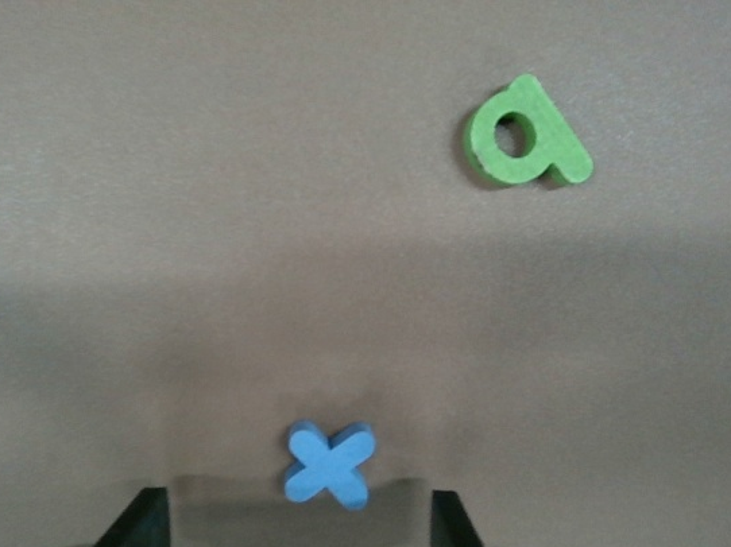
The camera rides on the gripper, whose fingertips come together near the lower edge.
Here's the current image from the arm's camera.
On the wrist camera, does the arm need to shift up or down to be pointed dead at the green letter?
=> up
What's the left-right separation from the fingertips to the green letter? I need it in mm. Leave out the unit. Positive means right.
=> 67
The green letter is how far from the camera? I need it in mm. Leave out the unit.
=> 133
